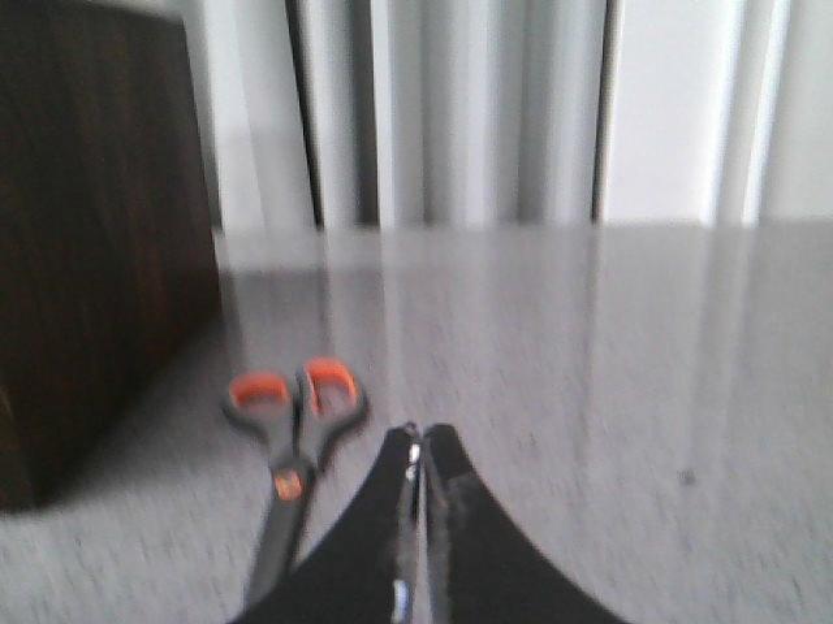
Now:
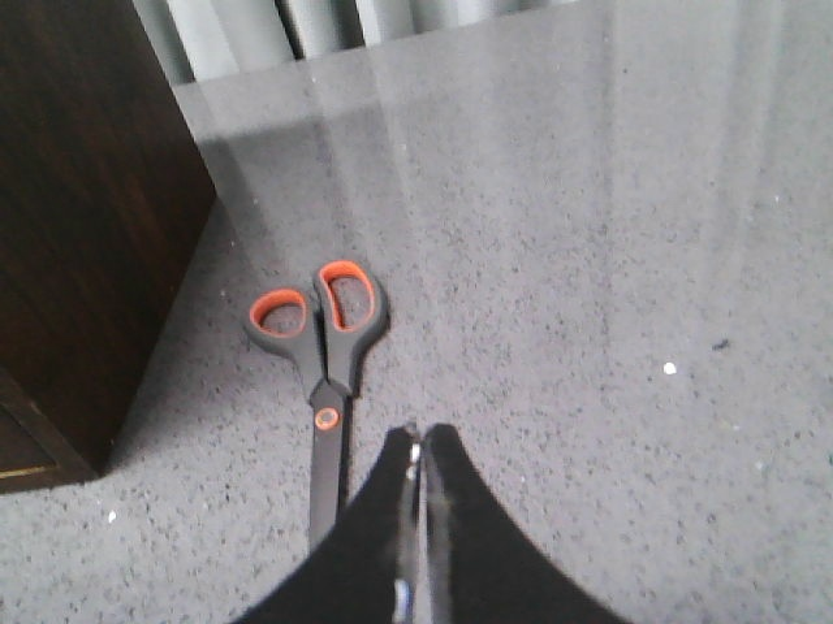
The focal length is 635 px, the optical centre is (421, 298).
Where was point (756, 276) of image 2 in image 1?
[721, 430]
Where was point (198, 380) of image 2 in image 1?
[162, 444]
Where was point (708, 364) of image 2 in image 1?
[674, 492]
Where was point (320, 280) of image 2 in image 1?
[305, 373]
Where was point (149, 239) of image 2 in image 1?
[152, 313]
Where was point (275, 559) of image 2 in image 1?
[204, 609]
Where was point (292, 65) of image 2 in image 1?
[312, 231]
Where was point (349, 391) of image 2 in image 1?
[315, 467]
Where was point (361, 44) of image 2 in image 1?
[375, 225]
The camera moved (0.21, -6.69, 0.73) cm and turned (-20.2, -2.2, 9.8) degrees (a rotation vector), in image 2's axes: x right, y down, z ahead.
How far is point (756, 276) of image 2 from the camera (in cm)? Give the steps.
Same point in image 1: (721, 430)
Lens distortion: small
Without the rotation = (721, 430) rotated by (20.2, 2.2, -9.8) degrees = (752, 148)
Parallax in y = 148 − 276 = -128 px
Pixels from centre = 148 − 298 = -150 px
Depth = (focal length × move down − pixels from centre × move ahead) ÷ parallax = (635 × (-6.69) − (-150) × 0.73) ÷ (-128) = (-4248.15 − (-109.5)) ÷ (-128) = -4138.65 ÷ (-128) = 32.3 cm
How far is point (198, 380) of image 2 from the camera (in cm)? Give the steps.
Same point in image 1: (162, 444)
Lens distortion: small
Without the rotation = (162, 444) rotated by (20.2, 2.2, -9.8) degrees = (205, 256)
Parallax in y = 256 − 380 = -124 px
Pixels from centre = 256 − 298 = -42 px
Depth = (focal length × move down − pixels from centre × move ahead) ÷ parallax = (635 × (-6.69) − (-42) × 0.73) ÷ (-124) = (-4248.15 − (-30.66)) ÷ (-124) = -4217.49 ÷ (-124) = 34.0 cm
